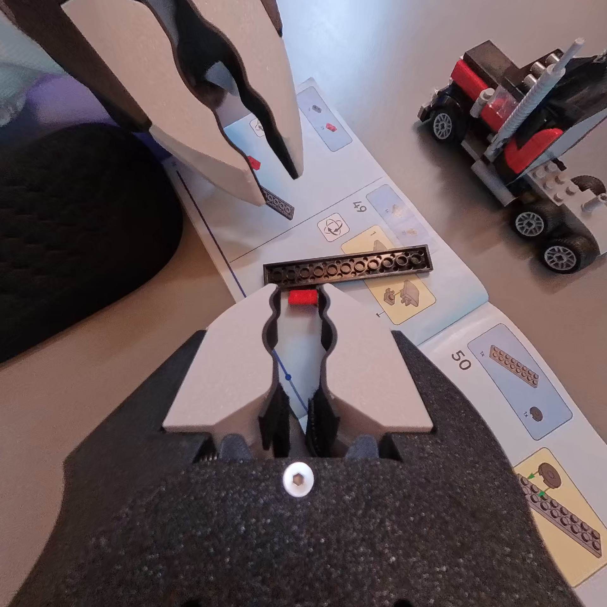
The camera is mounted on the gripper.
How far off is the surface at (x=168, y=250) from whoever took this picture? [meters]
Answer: 0.161
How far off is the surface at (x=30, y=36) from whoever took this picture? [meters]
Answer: 0.087
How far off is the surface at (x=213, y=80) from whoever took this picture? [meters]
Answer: 0.139
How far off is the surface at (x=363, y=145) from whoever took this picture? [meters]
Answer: 0.175
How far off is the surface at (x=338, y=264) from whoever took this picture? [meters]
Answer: 0.152
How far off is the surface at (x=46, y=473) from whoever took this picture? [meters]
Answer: 0.140
